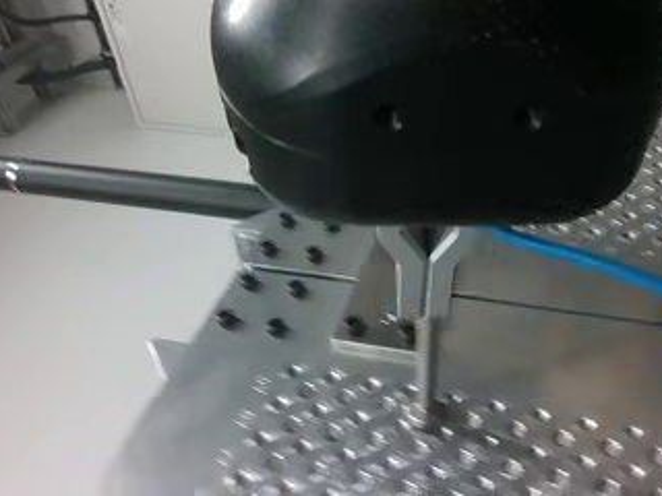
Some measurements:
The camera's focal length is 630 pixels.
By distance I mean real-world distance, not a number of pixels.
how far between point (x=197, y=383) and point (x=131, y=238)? About 1320 mm
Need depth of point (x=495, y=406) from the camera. About 287 mm
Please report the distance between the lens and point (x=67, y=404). About 1212 mm
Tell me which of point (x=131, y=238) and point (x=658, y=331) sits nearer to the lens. Point (x=658, y=331)
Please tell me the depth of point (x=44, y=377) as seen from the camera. About 1267 mm
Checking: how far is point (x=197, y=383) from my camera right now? About 316 mm
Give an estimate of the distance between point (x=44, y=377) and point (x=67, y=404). About 94 mm
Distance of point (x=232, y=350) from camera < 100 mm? No
